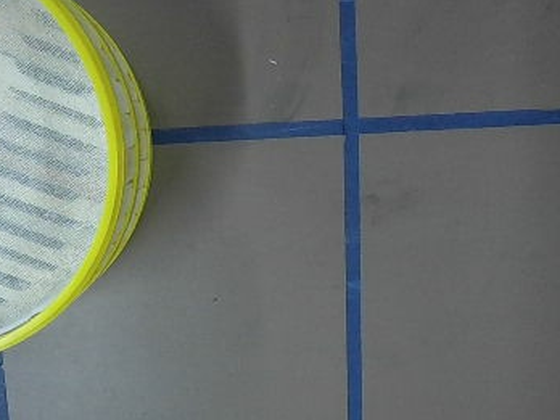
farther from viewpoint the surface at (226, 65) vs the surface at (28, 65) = surface at (226, 65)
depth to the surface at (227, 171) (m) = 0.481
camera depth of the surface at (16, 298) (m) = 0.398
